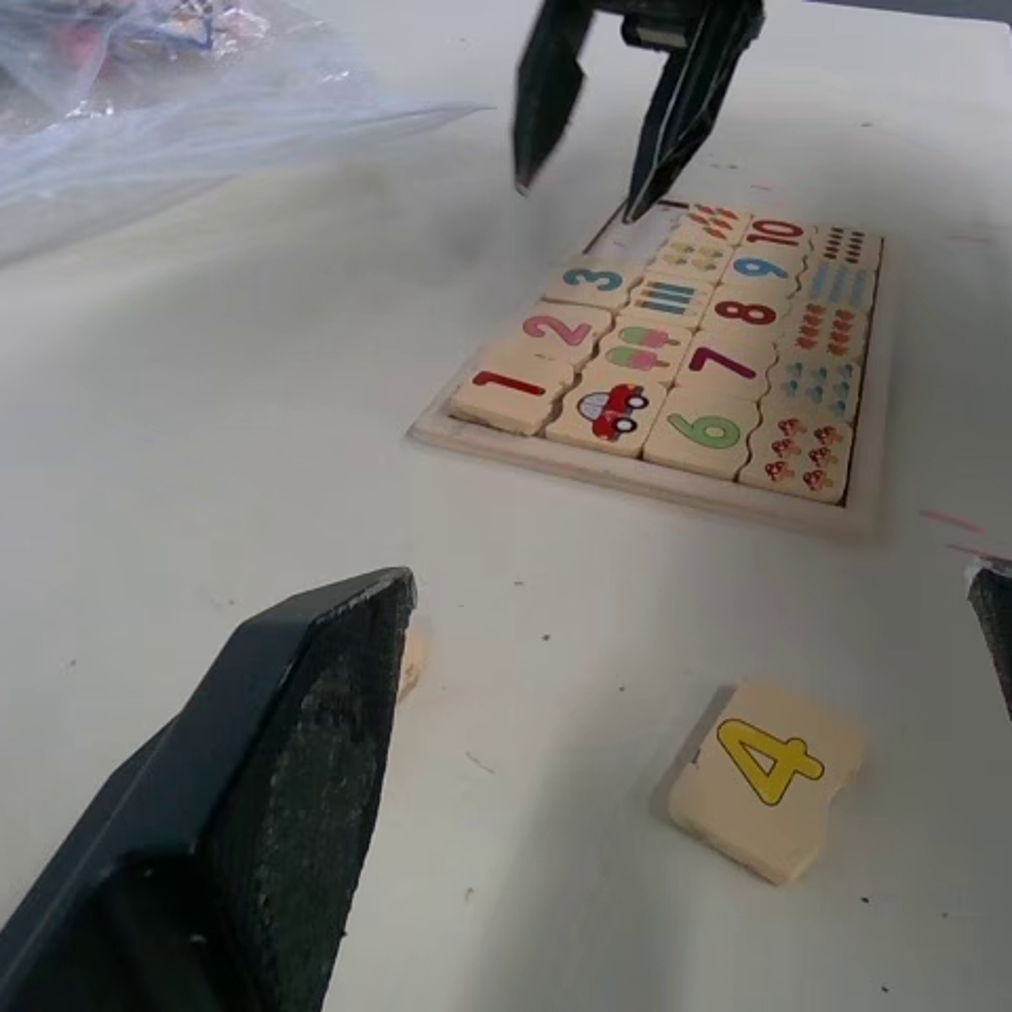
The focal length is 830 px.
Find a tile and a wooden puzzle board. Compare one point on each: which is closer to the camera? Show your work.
Tile: at (776, 757), depth ≈ 15.9 cm
Wooden puzzle board: at (637, 241), depth ≈ 33.8 cm
Comparison: 15.9 < 33.8
Answer: tile
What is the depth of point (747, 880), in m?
0.146
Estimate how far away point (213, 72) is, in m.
0.442
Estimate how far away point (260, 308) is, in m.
0.284
